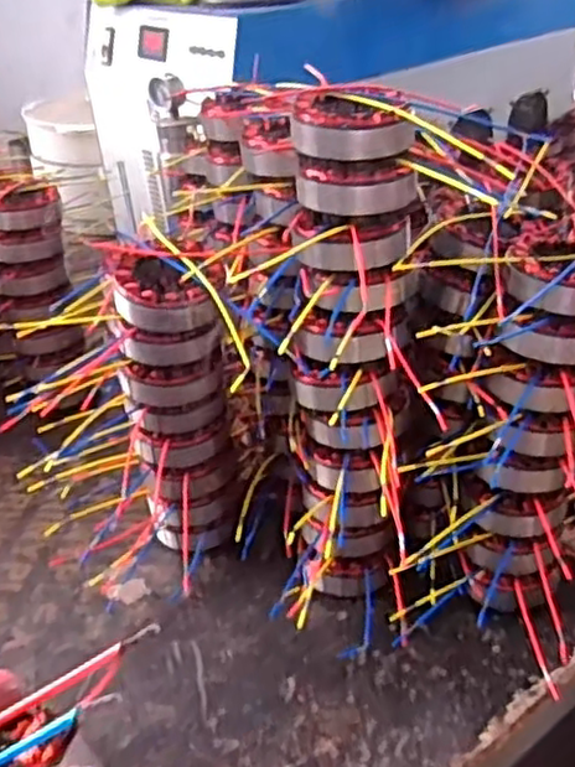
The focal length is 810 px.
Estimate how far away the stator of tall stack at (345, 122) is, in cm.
58.4
